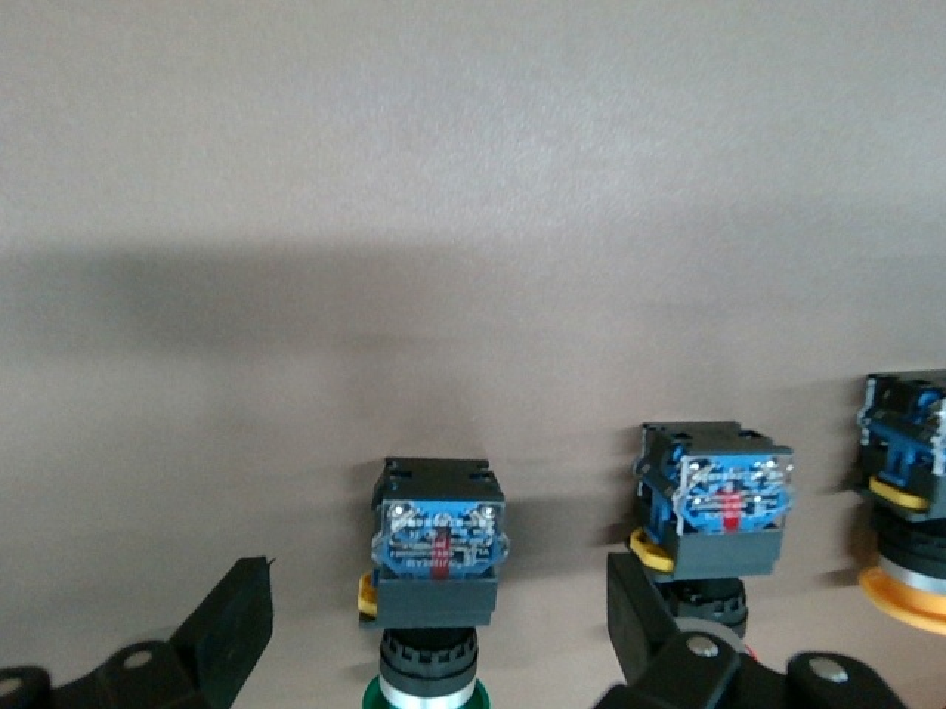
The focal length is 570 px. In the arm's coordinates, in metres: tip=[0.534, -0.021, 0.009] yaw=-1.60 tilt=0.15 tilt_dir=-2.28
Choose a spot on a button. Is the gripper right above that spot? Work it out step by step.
Button: pixel (429, 593)
Going straight down, the gripper lands at: (438, 564)
Error right in the image ≈ -0.003 m
Error up in the image ≈ -0.001 m
Image right, in the arm's axes = (cos(yaw), sin(yaw)) = (cos(-1.60), sin(-1.60)) = (-0.029, -1.000)
Image up, in the arm's axes = (-sin(yaw), cos(yaw)) = (1.000, -0.029)
Move = error right × image right + error up × image up = -0.003 × (-0.029, -1.000) + (-0.001) × (1.000, -0.029) = (-0.001, 0.003) m
New position = tip + move = (0.534, -0.021) + (-0.001, 0.003) = (0.533, -0.018) m
Length of the move = √((-0.001)² + 0.003²) = 0.003 m
Lined up (within 0.02 m)? 0.003 < 0.02, so yes
